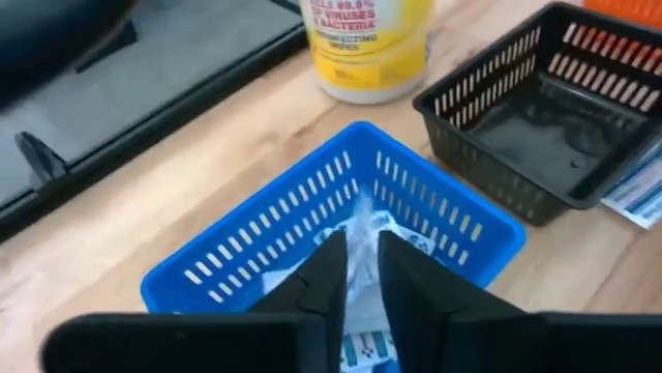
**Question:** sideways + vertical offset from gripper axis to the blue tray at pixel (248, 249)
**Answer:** The alignment correction needed for the blue tray at pixel (248, 249) in the gripper frame is 2.4 inches to the left and 1.8 inches down.

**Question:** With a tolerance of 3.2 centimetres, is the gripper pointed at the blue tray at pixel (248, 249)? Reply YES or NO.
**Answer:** NO

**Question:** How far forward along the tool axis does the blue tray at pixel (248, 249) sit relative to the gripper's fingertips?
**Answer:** The blue tray at pixel (248, 249) is 3.1 inches ahead.

